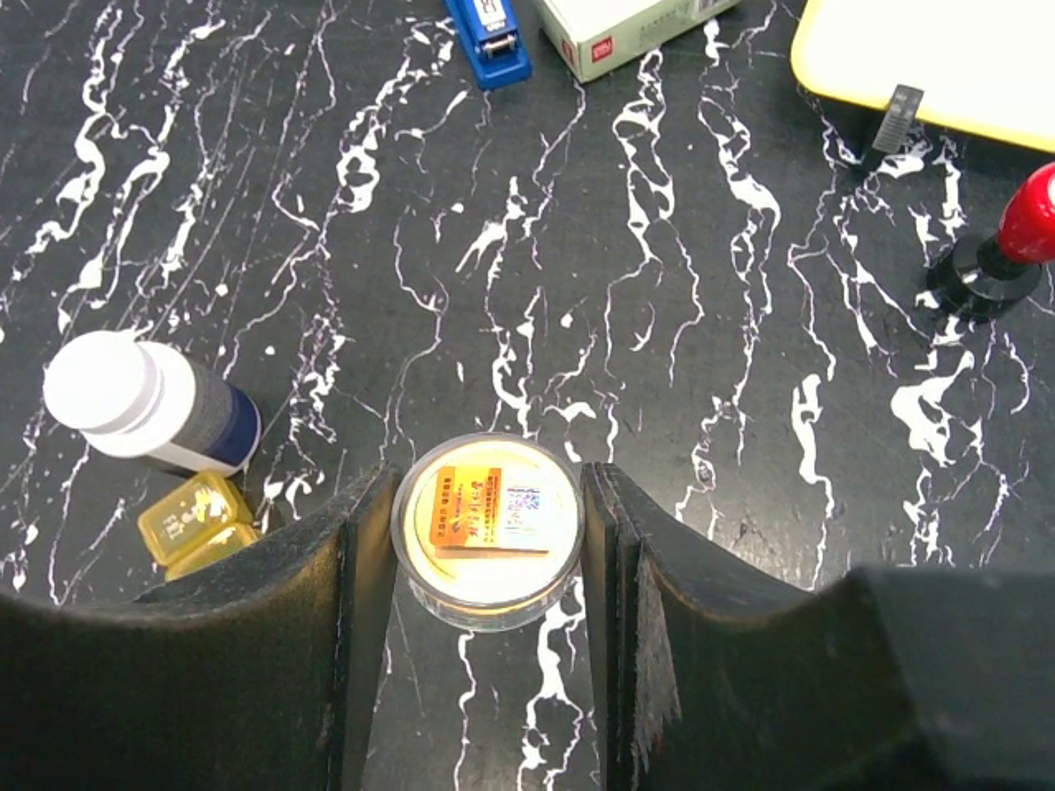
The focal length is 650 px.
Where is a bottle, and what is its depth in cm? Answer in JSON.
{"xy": [140, 402], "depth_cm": 24.5}
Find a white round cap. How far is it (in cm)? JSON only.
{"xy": [101, 379], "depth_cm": 24.2}
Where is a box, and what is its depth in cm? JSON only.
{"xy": [599, 33], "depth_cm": 34.2}
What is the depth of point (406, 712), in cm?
28.0
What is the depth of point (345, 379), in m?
0.329
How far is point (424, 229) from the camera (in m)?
0.351
